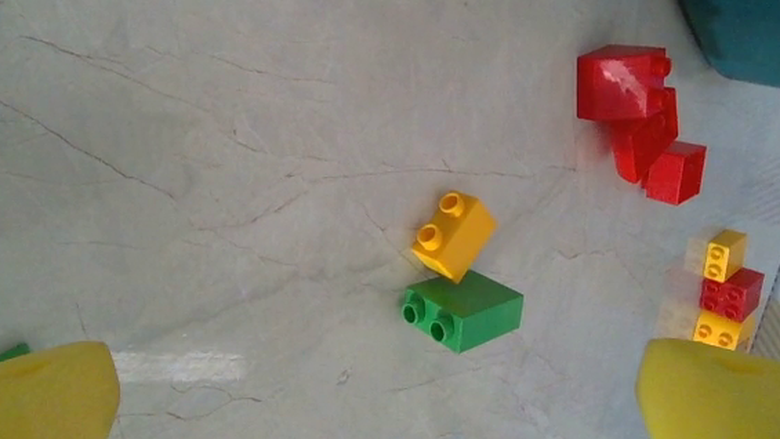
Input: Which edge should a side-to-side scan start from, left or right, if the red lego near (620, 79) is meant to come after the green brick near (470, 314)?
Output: left
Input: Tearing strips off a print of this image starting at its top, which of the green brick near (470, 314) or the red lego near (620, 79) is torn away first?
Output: the red lego
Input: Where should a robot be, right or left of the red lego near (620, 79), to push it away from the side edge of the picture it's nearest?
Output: right
